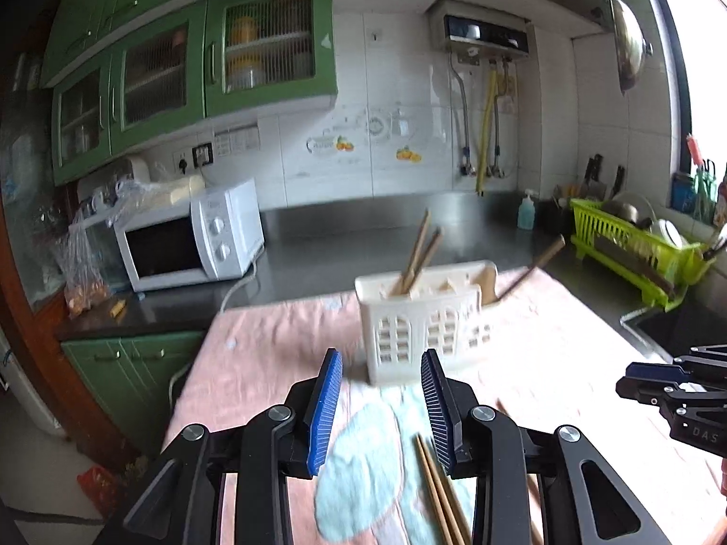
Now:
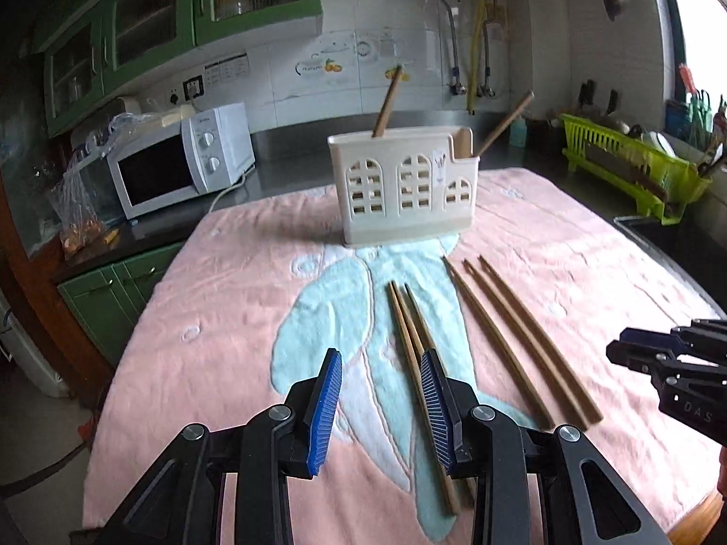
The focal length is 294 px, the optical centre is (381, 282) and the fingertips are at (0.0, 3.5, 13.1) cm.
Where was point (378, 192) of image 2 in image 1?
[405, 344]
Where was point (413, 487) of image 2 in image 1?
out of view
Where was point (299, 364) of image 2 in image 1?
[340, 515]
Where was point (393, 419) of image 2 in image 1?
out of view
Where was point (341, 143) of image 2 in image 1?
[369, 304]
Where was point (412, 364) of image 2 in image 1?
[439, 517]
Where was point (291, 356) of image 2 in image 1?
[333, 508]
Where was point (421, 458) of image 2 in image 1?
out of view
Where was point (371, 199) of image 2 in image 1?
[398, 350]
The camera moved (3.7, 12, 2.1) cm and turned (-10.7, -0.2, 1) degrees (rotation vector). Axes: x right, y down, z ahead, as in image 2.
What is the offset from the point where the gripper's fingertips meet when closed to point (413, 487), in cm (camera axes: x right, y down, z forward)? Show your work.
Same point in image 1: out of view, so can't triangulate
Depth ~ 16.1 cm
Right of the camera ~ 2.1 cm
Down from the camera ~ 13.7 cm
From the fingertips = (right, down, depth) - fingertips = (2.1, 13.7, 16.1) - (0.0, 3.5, 13.1) = (2.1, 10.2, 3.0) cm
Would the fingertips close on that exact spot? no
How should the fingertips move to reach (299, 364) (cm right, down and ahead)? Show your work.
Same point in image 1: (340, 515)
Lens distortion: too large to triangulate
Depth ~ 24.8 cm
Right of the camera ~ -7.4 cm
Down from the camera ~ 7.3 cm
From the fingertips = (right, down, depth) - fingertips = (-7.4, 7.3, 24.8) - (0.0, 3.5, 13.1) = (-7.4, 3.8, 11.7) cm
Would the fingertips close on that exact spot? no
